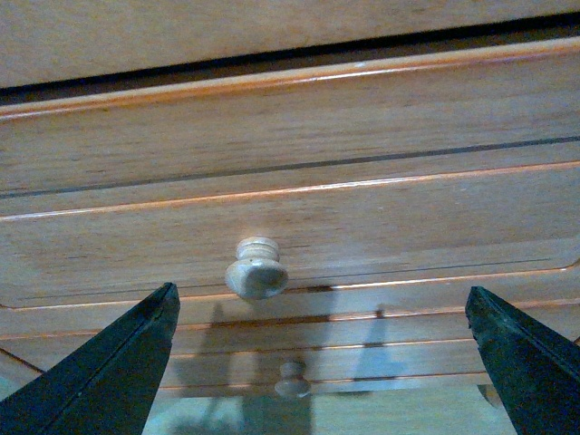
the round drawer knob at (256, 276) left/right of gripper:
Left
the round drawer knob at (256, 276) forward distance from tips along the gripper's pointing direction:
2.4 centimeters
